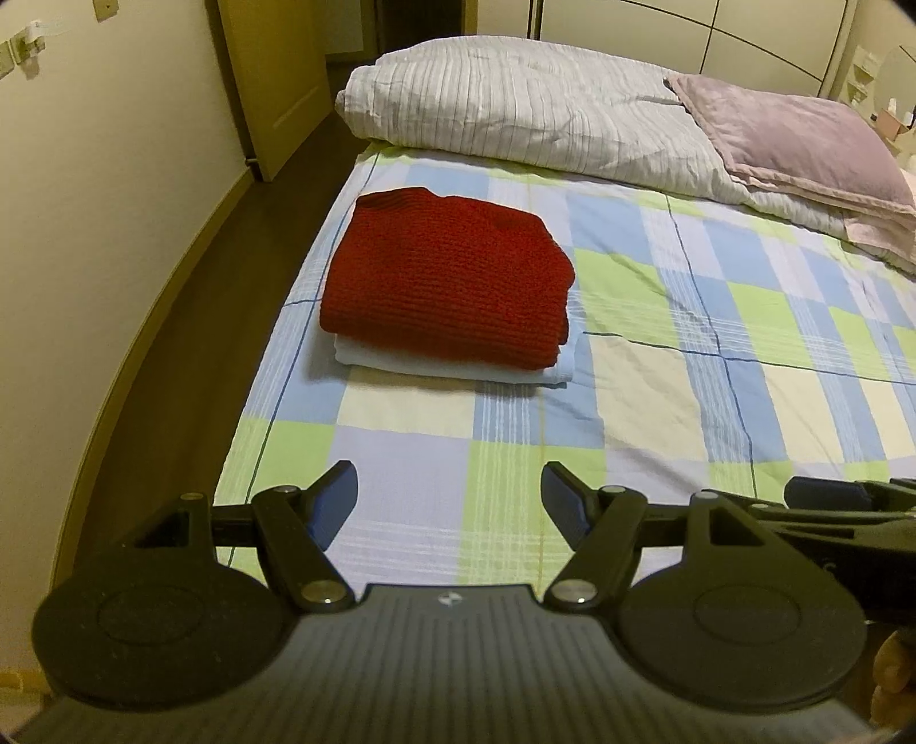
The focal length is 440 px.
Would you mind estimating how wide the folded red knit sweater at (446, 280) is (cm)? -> 24.4 cm
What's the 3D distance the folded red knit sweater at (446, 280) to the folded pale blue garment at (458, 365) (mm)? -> 87 mm
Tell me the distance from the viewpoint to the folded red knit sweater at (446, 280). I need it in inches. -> 16.3 in
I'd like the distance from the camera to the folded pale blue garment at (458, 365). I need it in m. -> 0.442 m
